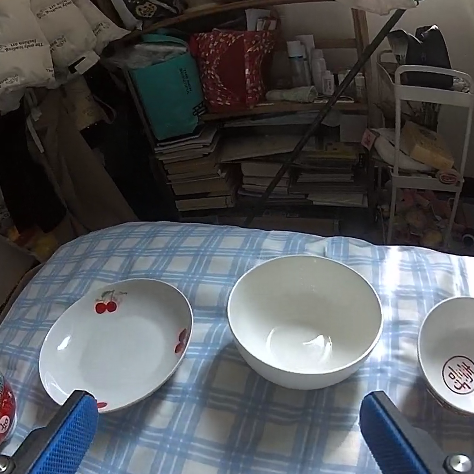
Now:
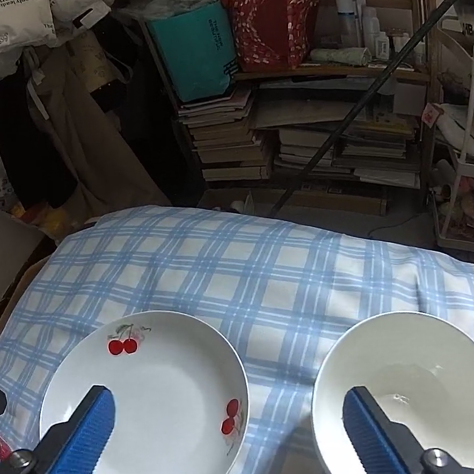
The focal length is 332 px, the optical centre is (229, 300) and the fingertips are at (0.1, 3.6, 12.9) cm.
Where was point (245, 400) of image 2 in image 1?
[190, 328]
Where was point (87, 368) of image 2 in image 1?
[77, 324]
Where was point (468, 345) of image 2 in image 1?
[347, 273]
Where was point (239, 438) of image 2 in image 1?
[184, 351]
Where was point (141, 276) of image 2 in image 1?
[121, 263]
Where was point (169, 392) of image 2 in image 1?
[138, 333]
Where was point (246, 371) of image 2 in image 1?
[193, 313]
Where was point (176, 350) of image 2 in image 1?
[144, 305]
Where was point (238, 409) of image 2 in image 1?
[186, 334]
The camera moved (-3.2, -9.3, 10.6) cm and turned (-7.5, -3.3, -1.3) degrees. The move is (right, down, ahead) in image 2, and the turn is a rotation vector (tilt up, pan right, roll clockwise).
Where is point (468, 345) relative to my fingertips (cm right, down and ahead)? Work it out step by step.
Match in image 1: (347, 273)
Lens distortion: too large to triangulate
Depth ~ 18.5 cm
Right of the camera ~ 16.6 cm
Down from the camera ~ 3.1 cm
Offset = (right, down, depth) - fingertips = (16.6, 3.1, 18.5) - (0.1, 3.6, 12.9) = (16.5, -0.5, 5.6) cm
Between the fingers? no
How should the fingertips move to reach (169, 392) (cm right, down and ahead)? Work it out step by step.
Match in image 1: (138, 333)
Lens distortion: small
Corrected for the turn = (138, 333) rotated by (7.5, 3.3, 1.3) degrees = (158, 287)
Shift in y = 287 - 392 = -105 px
Pixels from centre = 287 - 300 = -13 px
Depth = (focal length * move down - pixels from centre * move ahead) / shift = (332 * (-9.3) - (-13) * 10.6) / (-105) = (-3087.6 - (-137.8)) / (-105) = -2949.8 / (-105) = 28.1 cm
Right of the camera ~ -5.3 cm
Down from the camera ~ 8.0 cm
Offset = (right, down, depth) - fingertips = (-5.3, 8.0, 28.1) - (0.1, 3.6, 12.9) = (-5.4, 4.4, 15.2) cm
Between the fingers? no
